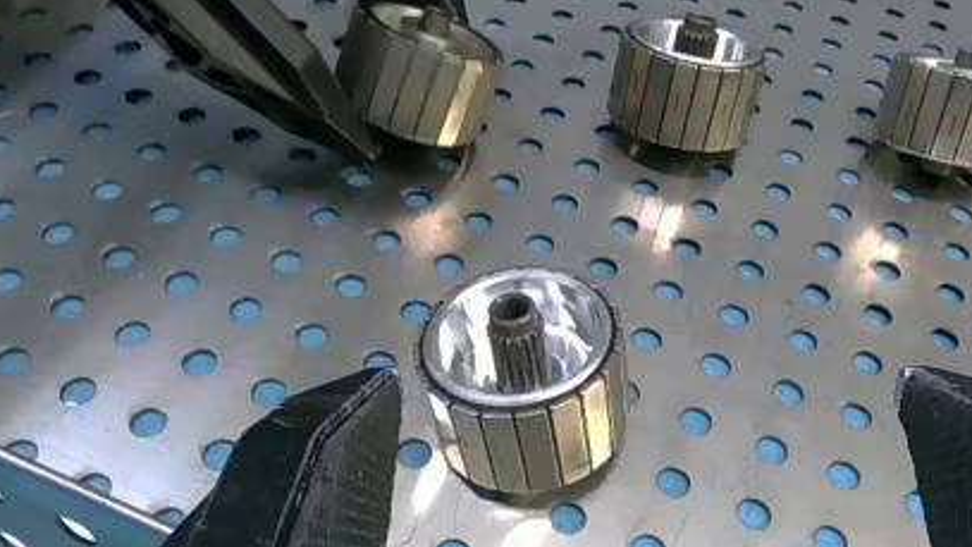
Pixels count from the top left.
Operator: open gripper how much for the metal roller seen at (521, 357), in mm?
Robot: About 35 mm, judging by the image.
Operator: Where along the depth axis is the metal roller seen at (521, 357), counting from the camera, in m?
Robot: 0.16 m, roughly.
